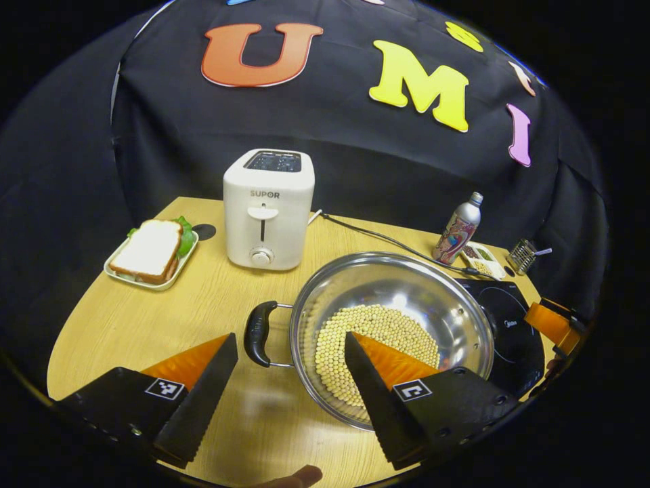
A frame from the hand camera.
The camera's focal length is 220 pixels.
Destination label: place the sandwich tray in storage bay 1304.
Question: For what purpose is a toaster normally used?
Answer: It is normally used to brown slices of bread with heat.

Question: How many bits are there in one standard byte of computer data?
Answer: There are eight bits in one standard byte.

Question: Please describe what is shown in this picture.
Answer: A two-jawed gripper is positioned over a wooden table that holds a metal pan of small round yellowish pieces, a white appliance, a sandwich on a tray and a bottle, with colourful letters on a dark curtain behind.

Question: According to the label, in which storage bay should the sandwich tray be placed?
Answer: The sandwich tray should be placed in storage bay 1304.

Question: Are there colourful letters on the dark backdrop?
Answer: Yes, there are.

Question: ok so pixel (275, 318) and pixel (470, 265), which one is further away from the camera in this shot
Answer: pixel (470, 265)

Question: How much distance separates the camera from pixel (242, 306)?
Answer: 24.8 cm

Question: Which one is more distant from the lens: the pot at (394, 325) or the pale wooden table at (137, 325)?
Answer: the pot

